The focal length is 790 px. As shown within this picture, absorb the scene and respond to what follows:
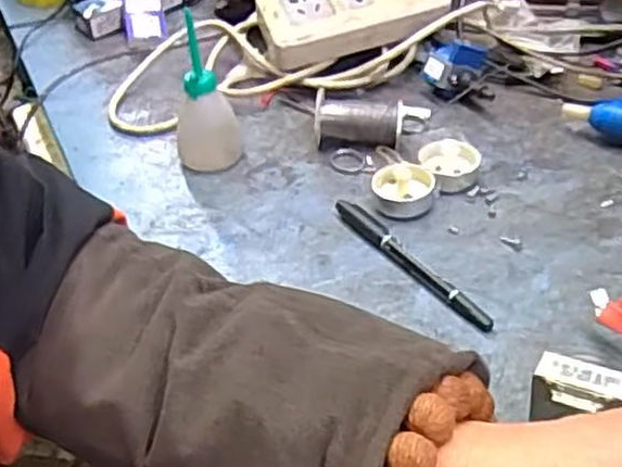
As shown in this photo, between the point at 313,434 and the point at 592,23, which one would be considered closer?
the point at 313,434

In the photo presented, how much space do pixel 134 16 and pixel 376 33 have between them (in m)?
0.266

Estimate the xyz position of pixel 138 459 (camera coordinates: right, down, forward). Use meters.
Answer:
(-0.072, 0.095, 0.325)

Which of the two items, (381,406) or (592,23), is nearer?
(381,406)

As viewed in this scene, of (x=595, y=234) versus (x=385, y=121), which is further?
(x=385, y=121)

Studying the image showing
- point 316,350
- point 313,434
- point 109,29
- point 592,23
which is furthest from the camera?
point 109,29

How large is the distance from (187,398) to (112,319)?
0.189 feet

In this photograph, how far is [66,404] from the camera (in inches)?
13.47

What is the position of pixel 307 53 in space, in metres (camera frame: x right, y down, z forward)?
(-0.003, -0.147, 0.652)

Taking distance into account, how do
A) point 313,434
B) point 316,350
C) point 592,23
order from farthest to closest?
point 592,23
point 316,350
point 313,434

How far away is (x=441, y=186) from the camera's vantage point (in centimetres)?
53.7

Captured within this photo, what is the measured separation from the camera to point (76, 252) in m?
0.378

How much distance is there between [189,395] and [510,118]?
39.2cm

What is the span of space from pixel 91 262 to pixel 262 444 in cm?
13.6

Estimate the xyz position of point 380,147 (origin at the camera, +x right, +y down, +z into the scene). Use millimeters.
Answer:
(51, -63, 586)

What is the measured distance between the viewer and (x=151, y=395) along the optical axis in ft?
1.076

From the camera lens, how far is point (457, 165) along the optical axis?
0.554m

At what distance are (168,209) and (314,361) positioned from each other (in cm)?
27.0

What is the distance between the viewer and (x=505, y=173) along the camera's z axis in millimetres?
560

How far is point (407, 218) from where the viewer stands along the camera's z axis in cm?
51.8

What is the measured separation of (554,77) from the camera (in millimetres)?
644

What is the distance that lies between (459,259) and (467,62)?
20.2 cm

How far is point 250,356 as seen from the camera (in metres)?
0.319
